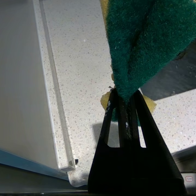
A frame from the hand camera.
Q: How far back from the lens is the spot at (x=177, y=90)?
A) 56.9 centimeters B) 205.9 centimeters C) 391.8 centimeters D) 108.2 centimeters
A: A)
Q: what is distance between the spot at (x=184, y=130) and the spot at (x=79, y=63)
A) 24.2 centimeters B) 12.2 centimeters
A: A)
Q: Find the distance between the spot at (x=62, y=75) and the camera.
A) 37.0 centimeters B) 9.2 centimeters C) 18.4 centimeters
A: A)
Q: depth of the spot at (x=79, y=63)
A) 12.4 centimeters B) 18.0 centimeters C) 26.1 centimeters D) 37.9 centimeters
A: D)
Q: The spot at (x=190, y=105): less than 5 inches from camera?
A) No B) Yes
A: A)
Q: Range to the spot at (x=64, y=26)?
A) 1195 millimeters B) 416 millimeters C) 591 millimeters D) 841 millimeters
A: B)
